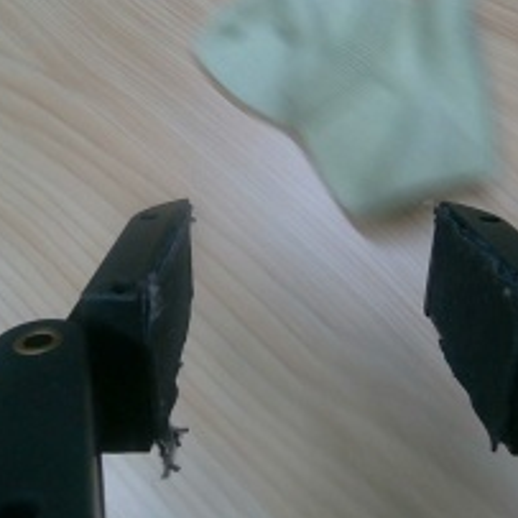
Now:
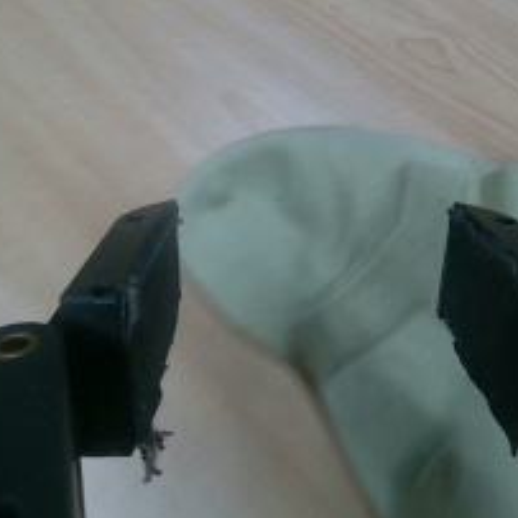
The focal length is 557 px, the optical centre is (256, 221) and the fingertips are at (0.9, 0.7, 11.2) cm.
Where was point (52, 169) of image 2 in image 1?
[119, 28]
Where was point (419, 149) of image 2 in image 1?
out of view
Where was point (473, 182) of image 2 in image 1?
[414, 8]
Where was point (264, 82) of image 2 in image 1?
out of view
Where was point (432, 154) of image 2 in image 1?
out of view
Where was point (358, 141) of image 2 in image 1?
out of view
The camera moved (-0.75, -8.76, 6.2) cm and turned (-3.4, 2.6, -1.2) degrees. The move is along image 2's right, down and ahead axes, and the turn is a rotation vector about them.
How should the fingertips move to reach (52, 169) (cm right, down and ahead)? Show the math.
In image 1: (119, 28)
Lens distortion: small
Without the rotation = (119, 28) rotated by (3.4, -2.6, 1.2) degrees = (93, -16)
Disparity in y = -16 - 169 = -185 px
Pixels from centre = -16 - 221 = -237 px
Depth = (focal length × move down - pixels from centre × move ahead) / disparity = (557 × (-8.76) - (-237) × 6.2) / (-185) = (-4879.32 - (-1469.4)) / (-185) = -3409.92 / (-185) = 18.4 cm
Right of the camera = (x - centre x) × depth / focal length = (52 - 256) × 18.4 / 557 = -6.7 cm
Down from the camera = (y - centre y) × depth / focal length = (169 - 221) × 18.4 / 557 = -1.7 cm
From the fingertips = (right, down, depth) - fingertips = (-6.7, -1.7, 18.4) - (0.9, 0.7, 11.2) = (-7.6, -2.4, 7.2) cm
Between the fingers? no
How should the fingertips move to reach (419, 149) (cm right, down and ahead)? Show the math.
In image 1: out of view, so can't triangulate
Depth ≈ 17.3 cm
Right of the camera = (x - centre x) × depth / focal length = (419 - 256) × 17.3 / 557 = 5.1 cm
Down from the camera = (y - centre y) × depth / focal length = (149 - 221) × 17.3 / 557 = -2.2 cm
From the fingertips = (right, down, depth) - fingertips = (5.1, -2.2, 17.3) - (0.9, 0.7, 11.2) = (4.2, -2.9, 6.1) cm
Between the fingers? no
